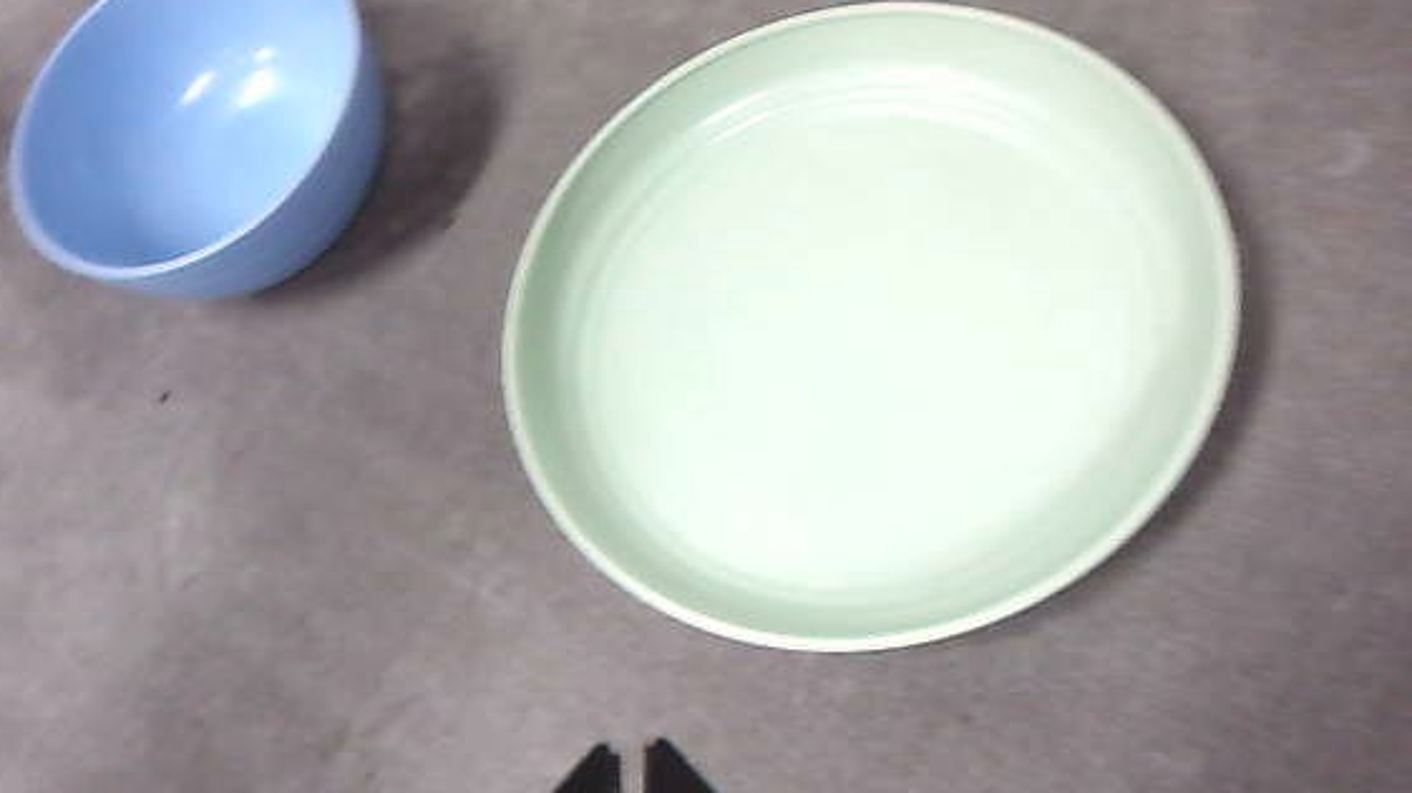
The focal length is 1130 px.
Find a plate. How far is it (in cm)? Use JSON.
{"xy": [872, 323], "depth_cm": 34.1}
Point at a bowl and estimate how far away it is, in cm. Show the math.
Position in the image: (195, 114)
Opposite edges: (18, 117), (383, 117)
Size in pixels = 383 - 18 = 365 px
True size ≈ 13.1 cm
Distance = focal length * true size / size in pixels = 1130 * 13.1 / 365 = 40.6 cm
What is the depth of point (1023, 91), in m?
0.34
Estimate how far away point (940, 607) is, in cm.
29.6
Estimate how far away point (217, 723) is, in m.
0.36
